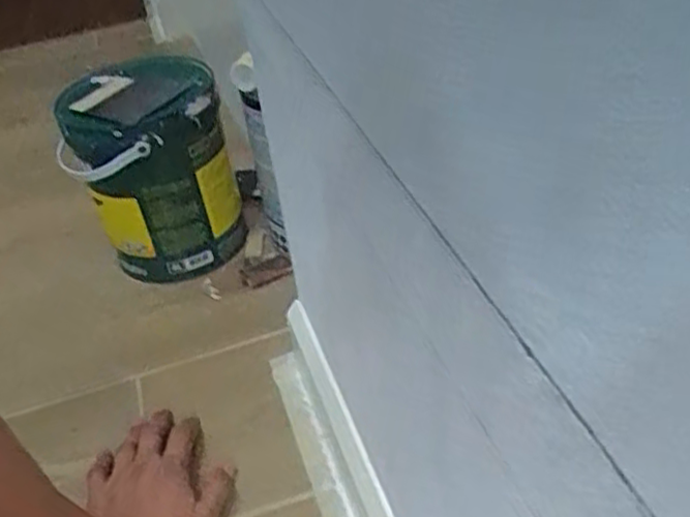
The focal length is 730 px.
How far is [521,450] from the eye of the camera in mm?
202

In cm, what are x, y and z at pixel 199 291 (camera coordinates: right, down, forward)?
(-17.1, 3.8, 85.3)

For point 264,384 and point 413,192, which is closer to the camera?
point 413,192

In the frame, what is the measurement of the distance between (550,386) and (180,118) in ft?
2.233

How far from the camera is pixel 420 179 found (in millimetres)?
220

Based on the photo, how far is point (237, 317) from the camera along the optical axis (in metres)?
0.814

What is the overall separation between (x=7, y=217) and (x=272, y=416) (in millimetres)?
677

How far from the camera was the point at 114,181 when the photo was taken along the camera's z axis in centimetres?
80.0

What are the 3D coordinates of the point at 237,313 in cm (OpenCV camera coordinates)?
(-12.1, 6.2, 81.8)

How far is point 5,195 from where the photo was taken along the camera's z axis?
114.2 centimetres

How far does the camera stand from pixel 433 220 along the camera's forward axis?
22.5cm

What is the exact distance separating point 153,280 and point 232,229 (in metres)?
0.119

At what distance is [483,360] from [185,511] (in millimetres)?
433

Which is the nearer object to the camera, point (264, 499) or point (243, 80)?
point (264, 499)

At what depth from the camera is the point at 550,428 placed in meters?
0.177

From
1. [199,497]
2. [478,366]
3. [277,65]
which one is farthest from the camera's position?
[199,497]

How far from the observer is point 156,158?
0.780 meters

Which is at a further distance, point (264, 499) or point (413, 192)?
point (264, 499)

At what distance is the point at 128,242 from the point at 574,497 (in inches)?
29.33

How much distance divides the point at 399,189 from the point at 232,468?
0.446 m

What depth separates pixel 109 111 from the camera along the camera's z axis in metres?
0.784

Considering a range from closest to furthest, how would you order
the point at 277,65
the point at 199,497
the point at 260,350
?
1. the point at 277,65
2. the point at 199,497
3. the point at 260,350

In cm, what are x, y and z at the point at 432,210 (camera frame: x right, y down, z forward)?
(2.7, -1.5, 22.0)
